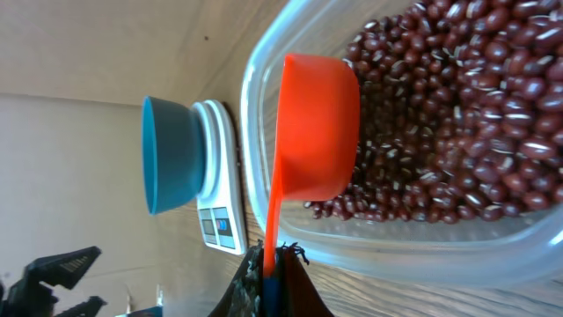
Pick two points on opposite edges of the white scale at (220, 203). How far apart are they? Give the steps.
Real size ≈ 21.2 cm
Opposite edges: (209, 99), (224, 250)
Size in pixels = sqrt((224 - 209)^2 + (250 - 99)^2) = 152 px
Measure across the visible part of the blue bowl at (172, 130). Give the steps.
Real size ≈ 13.9 cm
Opposite edges: (173, 102), (173, 208)
Size in pixels = 208 - 102 = 106 px
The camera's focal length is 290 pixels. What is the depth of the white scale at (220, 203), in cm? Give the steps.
Depth = focal length * real size / size in pixels = 290 * 21.2 / 152 = 40.4 cm
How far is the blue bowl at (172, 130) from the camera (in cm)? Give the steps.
Depth = focal length * real size / size in pixels = 290 * 13.9 / 106 = 38.0 cm
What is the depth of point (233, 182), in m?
0.365
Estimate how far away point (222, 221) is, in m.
0.387
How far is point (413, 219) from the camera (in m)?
0.123
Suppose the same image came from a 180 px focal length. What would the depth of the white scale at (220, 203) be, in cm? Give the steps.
Depth = focal length * real size / size in pixels = 180 * 21.2 / 152 = 25.1 cm
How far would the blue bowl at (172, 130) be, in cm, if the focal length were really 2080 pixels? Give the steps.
Depth = focal length * real size / size in pixels = 2080 * 13.9 / 106 = 272.8 cm
